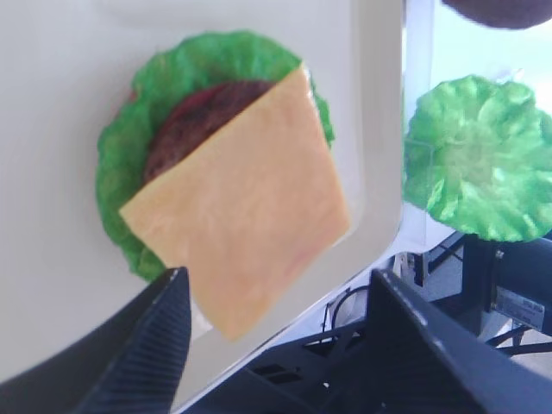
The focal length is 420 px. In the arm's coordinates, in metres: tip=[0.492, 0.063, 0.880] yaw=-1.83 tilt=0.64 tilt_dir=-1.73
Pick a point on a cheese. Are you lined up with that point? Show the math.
Cheese: at (246, 203)
Where the gripper would land if it went straight down: (202, 232)
Gap right in the image ≈ 0.020 m
Gap up in the image ≈ 0.007 m
Image right, in the arm's axes = (cos(yaw), sin(yaw)) = (cos(-1.83), sin(-1.83)) = (-0.256, -0.967)
Image up, in the arm's axes = (-sin(yaw), cos(yaw)) = (0.967, -0.256)
Move = gap right · image right + gap up · image up = 0.020 · (-0.256, -0.967) + 0.007 · (0.967, -0.256) = (0.002, -0.021) m
New position = tip + move = (0.492, 0.063) + (0.002, -0.021) = (0.494, 0.042) m
Length of the move = √(0.002² + (-0.021)²) = 0.021 m
Lined up (within 0.02 m)? 0.021 ≥ 0.02, so no
